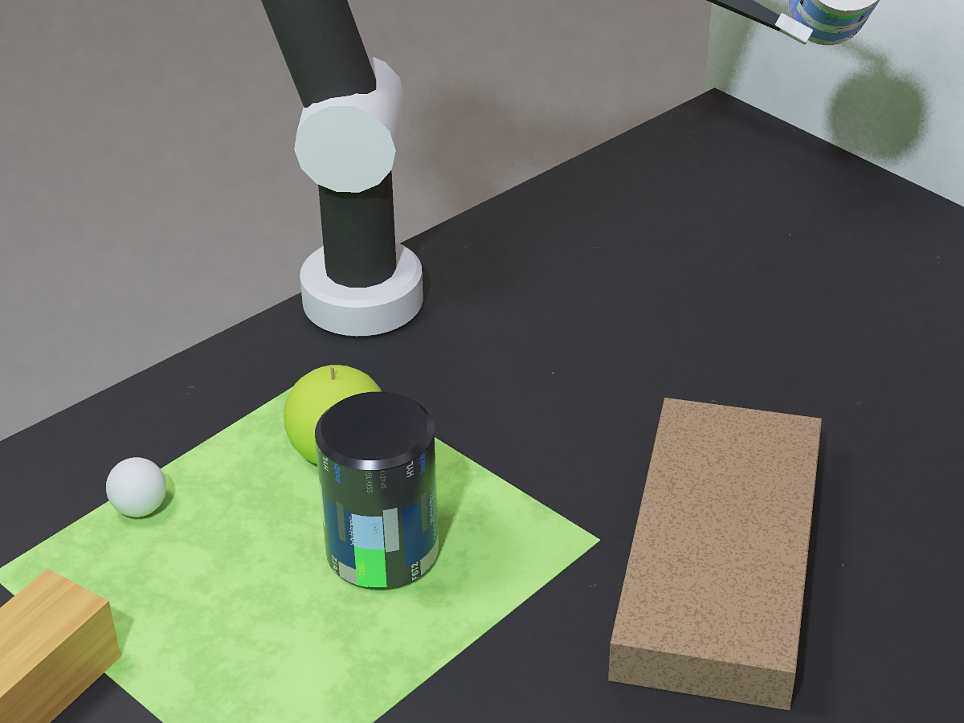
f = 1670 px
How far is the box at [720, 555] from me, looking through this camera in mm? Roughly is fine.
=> About 1046 mm.
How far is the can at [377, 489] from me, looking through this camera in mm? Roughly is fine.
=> About 1014 mm.
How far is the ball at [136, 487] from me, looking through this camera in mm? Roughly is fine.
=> About 1102 mm.
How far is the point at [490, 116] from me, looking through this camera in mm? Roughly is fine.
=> About 2818 mm.
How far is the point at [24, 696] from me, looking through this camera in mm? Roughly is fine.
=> About 959 mm.
